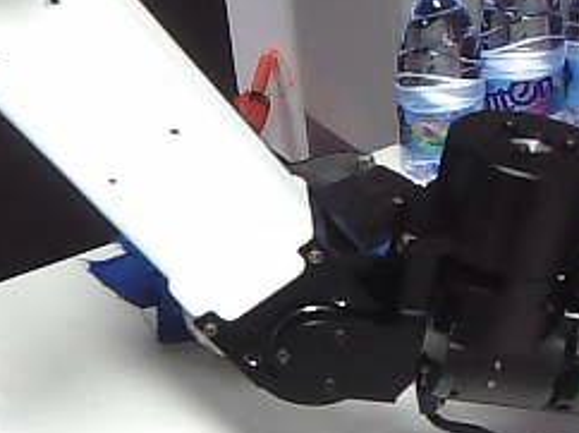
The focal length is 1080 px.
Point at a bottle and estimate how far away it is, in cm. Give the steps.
Location: (441, 87)
Edges: (398, 69), (479, 69)
Size in the image = 479 − 398 = 81 px
Real size ≈ 6.1 cm
Distance from the camera = focal length × real size ÷ size in the image = 1080 × 6.1 ÷ 81 = 81.3 cm
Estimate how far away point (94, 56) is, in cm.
39.1
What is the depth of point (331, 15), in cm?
223.9
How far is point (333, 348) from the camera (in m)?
0.441
